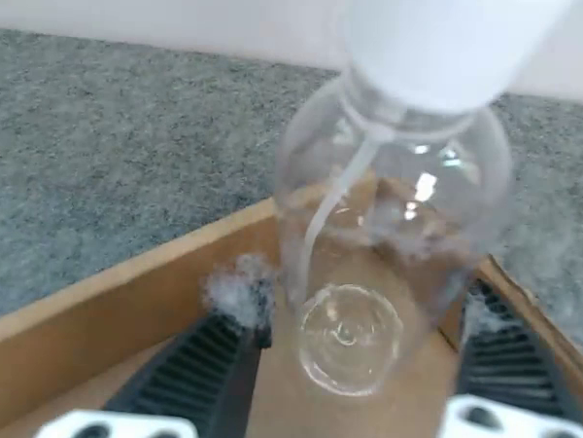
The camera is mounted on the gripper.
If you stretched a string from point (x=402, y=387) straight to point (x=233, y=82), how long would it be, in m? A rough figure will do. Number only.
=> 0.16
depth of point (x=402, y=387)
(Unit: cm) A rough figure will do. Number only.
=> 14
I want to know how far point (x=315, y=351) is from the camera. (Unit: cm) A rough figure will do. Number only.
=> 14
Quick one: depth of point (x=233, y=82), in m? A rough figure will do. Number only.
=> 0.22
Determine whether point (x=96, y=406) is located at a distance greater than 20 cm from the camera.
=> Nope
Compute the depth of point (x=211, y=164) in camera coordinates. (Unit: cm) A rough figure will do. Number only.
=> 19
